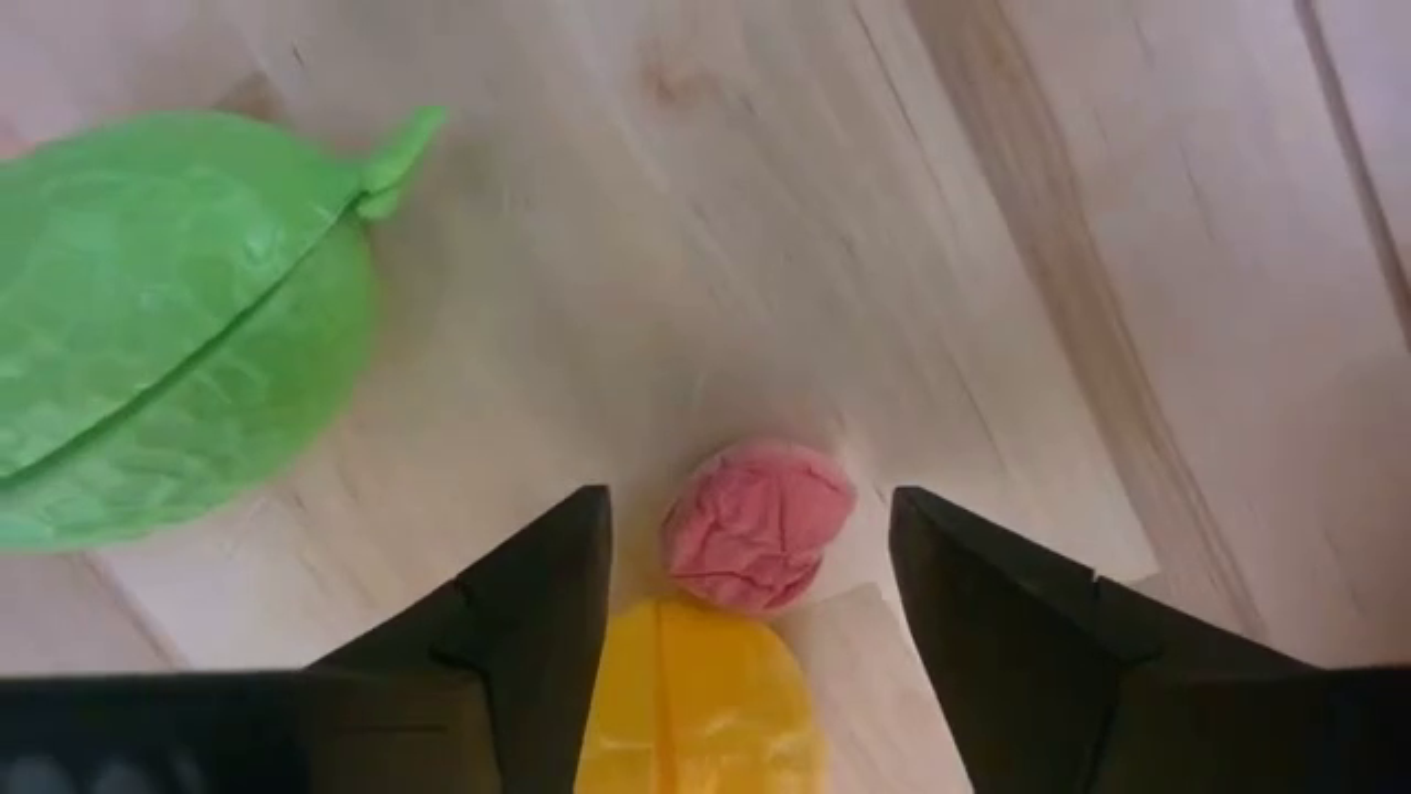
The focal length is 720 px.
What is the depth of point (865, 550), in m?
0.125
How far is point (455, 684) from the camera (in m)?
0.055
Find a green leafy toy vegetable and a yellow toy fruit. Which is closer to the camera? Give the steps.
Green leafy toy vegetable: at (168, 320), depth ≈ 8.0 cm
Yellow toy fruit: at (695, 704), depth ≈ 10.2 cm
Compare the depths: 8.0 < 10.2
Answer: green leafy toy vegetable
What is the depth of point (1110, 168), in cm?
10.3
